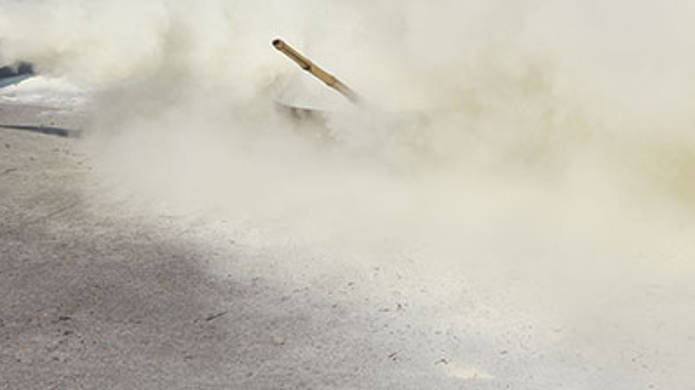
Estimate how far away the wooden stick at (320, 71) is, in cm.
516.4
